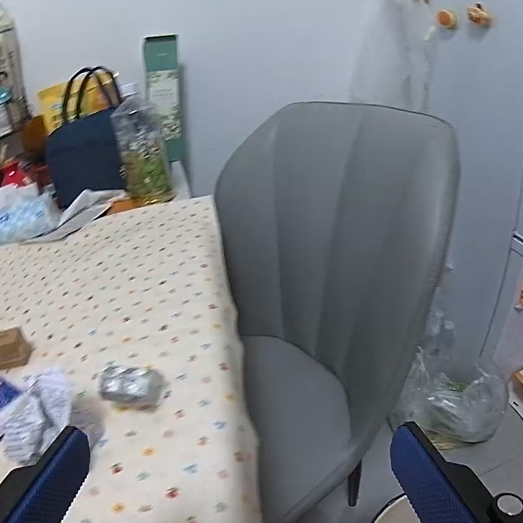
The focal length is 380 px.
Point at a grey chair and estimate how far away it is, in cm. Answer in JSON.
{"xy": [332, 277], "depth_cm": 63.2}
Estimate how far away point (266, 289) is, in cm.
74.4
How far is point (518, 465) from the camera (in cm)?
83.2
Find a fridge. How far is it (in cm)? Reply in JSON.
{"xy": [518, 110], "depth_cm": 58.8}
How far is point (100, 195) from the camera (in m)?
0.696
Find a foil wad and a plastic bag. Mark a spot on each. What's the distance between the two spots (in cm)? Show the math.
Foil wad: pixel (131, 386), depth ~ 26.3 cm
Plastic bag: pixel (456, 401), depth ~ 85.5 cm
Difference across the image ~ 66.3 cm
Depth difference = 85.5 - 26.3 = 59.2 cm
Total distance = sqrt(difference across the image**2 + depth difference**2) = sqrt(66.3**2 + 59.2**2) = 88.9 cm
